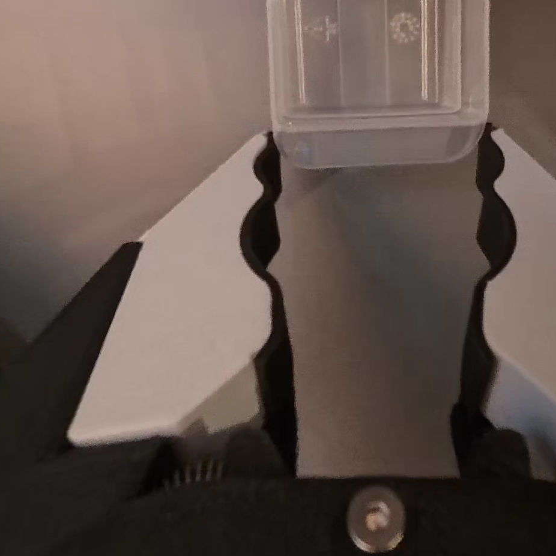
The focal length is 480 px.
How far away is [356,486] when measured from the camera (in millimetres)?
56

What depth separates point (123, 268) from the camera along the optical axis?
94mm

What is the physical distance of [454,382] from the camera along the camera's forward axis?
198mm

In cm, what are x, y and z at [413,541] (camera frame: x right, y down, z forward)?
(1.4, 2.5, 5.2)

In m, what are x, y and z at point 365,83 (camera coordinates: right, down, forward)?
(0.027, -0.059, 0.137)

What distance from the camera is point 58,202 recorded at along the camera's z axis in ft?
0.594

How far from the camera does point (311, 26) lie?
0.427 ft

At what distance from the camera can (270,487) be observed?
58mm

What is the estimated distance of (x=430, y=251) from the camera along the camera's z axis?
7.13 inches

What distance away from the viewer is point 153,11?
0.519 feet

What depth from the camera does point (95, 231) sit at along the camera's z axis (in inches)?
7.24
